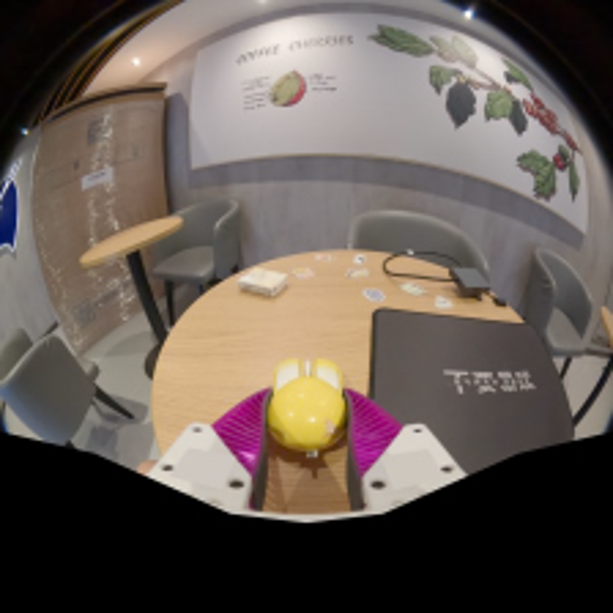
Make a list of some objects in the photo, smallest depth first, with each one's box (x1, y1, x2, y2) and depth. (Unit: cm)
1. small round wooden table: [151, 252, 523, 514], 26.8 cm
2. black power adapter: [449, 268, 490, 301], 33.2 cm
3. small sticker: [435, 296, 454, 309], 33.8 cm
4. white card box: [238, 268, 287, 298], 35.8 cm
5. small sticker: [364, 287, 386, 301], 36.1 cm
6. small sticker: [400, 282, 427, 296], 37.4 cm
7. small round wooden table: [79, 216, 183, 378], 73.1 cm
8. gray chair: [348, 211, 490, 279], 103.3 cm
9. gray chair: [151, 200, 241, 326], 157.3 cm

